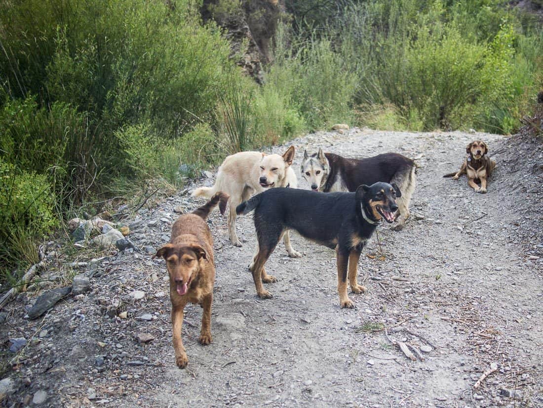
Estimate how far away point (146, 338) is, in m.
4.410
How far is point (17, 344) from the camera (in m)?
4.543
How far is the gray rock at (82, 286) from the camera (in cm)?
514.1
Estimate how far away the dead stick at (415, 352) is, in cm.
409.8
